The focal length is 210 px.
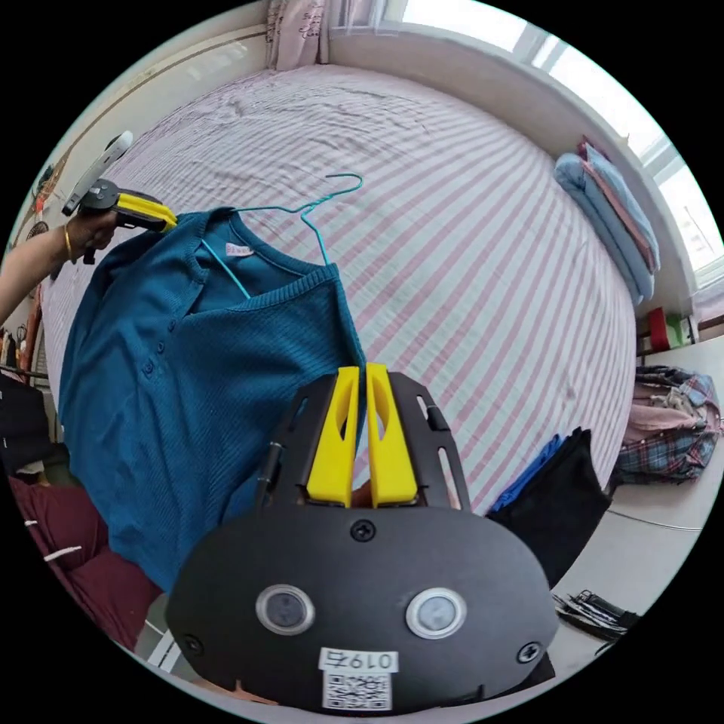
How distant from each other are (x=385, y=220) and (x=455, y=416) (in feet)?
0.900

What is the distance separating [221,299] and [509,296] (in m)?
0.392

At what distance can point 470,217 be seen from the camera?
268 millimetres

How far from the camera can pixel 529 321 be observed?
0.260 metres

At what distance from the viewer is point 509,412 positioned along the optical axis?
24.3cm

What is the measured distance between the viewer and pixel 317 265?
228 mm

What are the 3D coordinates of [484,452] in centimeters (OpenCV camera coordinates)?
(15.5, 10.9, 23.4)

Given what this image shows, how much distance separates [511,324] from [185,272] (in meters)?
0.462

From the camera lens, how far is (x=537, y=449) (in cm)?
24.1

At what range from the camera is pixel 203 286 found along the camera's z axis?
8.38 inches

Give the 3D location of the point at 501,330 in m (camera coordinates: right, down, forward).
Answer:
(0.188, -0.051, 0.253)

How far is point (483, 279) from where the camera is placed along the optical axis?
258mm

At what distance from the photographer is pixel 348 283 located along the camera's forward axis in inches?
9.44

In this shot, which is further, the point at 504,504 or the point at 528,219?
the point at 528,219

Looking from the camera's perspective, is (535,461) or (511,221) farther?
(511,221)

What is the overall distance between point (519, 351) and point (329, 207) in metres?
0.337

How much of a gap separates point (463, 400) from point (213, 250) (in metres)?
0.383

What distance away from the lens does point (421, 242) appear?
0.833 ft

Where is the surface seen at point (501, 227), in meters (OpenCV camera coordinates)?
(0.239, -0.244, 0.274)

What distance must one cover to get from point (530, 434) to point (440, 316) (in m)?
0.217
